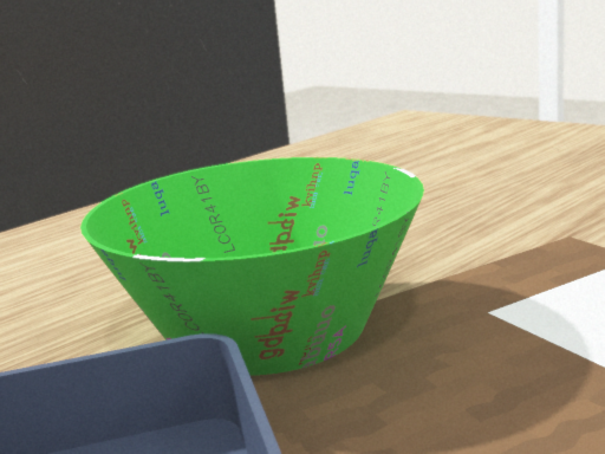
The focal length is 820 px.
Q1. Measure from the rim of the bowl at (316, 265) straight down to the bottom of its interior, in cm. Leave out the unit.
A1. 5.1

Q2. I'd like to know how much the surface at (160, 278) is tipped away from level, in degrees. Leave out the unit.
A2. 65

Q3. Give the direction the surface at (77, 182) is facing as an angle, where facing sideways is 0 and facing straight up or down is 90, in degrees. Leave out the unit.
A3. 0

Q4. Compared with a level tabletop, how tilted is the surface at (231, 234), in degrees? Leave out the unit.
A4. 64

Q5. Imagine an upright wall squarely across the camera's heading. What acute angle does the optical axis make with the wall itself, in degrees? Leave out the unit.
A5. 72

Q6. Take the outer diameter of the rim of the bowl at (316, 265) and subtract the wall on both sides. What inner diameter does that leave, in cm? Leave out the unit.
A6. 12.8

